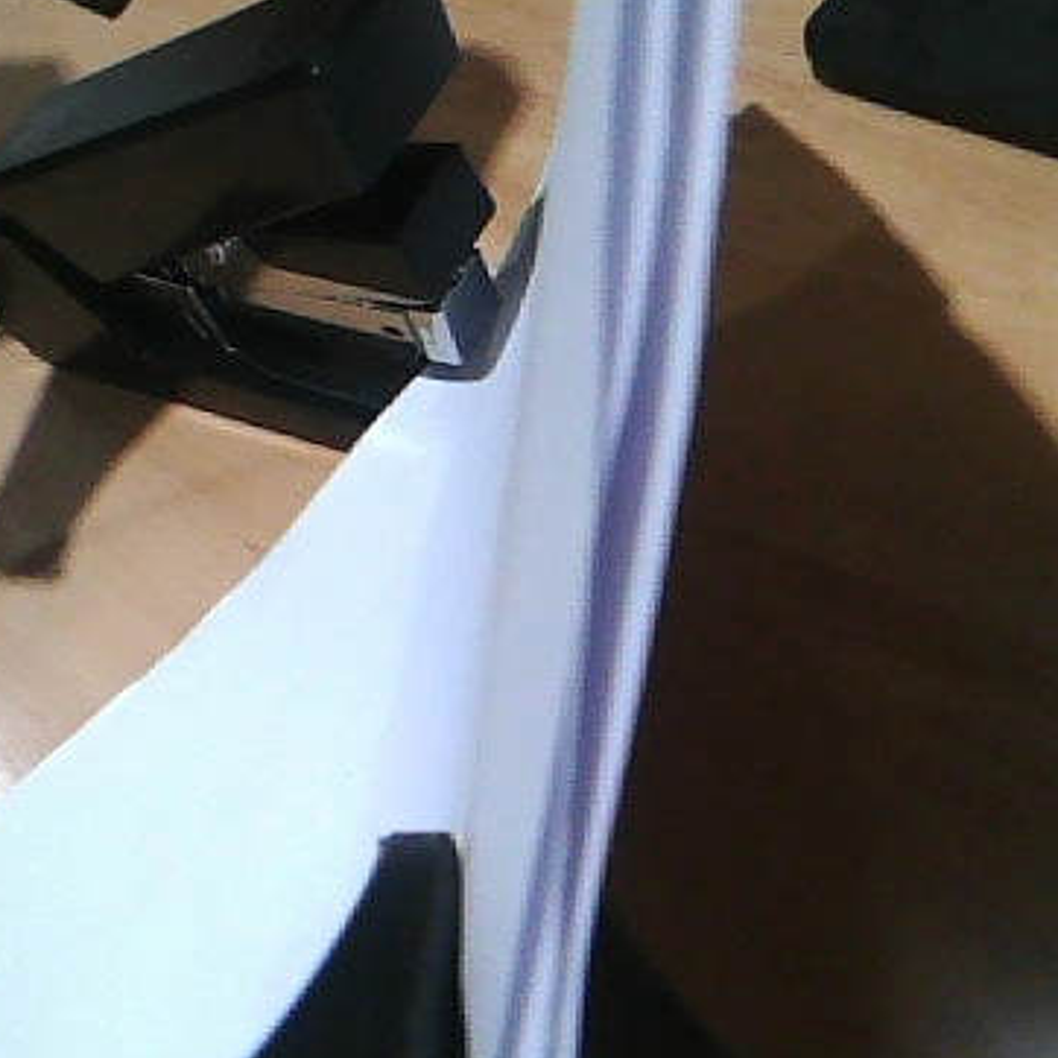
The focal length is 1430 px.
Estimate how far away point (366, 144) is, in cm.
20.7
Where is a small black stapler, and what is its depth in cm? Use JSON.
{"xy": [217, 226], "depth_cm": 23.5}
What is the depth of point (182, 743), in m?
0.262
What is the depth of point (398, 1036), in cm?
8.3
